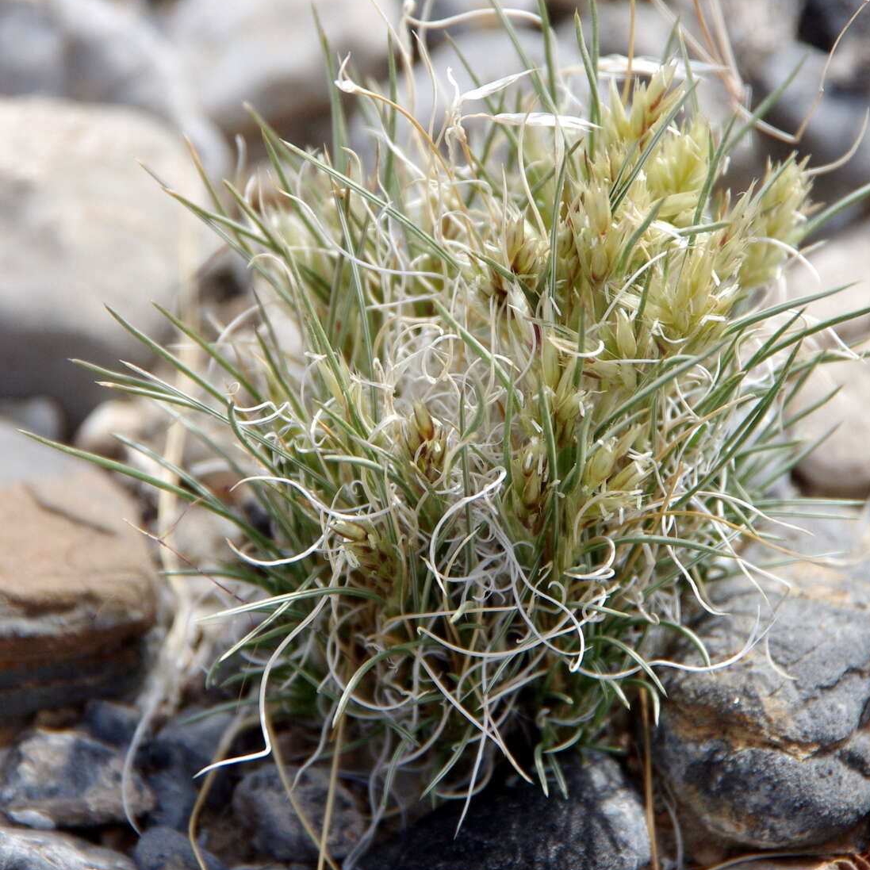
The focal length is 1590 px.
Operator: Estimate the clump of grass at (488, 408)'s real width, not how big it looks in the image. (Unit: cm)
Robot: 10.4 cm.
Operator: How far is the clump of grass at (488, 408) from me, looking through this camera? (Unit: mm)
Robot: 215 mm.
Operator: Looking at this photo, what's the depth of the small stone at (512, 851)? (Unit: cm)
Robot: 21.8 cm.
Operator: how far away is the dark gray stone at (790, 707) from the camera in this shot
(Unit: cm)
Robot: 22.1 cm.
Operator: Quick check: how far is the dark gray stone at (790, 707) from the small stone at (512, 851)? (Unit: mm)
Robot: 43 mm.
